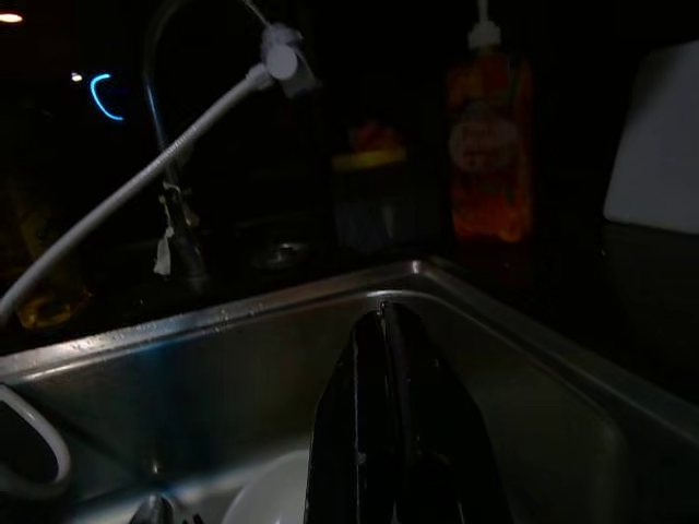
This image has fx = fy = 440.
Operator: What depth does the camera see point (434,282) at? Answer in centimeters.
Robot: Around 50.4 cm.
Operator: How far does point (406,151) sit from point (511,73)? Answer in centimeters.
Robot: Around 14.1 cm.
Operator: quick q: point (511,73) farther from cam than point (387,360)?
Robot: Yes.
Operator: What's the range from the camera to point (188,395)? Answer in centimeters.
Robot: Around 48.2 cm.
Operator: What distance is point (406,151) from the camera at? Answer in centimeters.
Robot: Around 53.6 cm.
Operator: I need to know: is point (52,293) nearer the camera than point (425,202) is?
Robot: Yes.
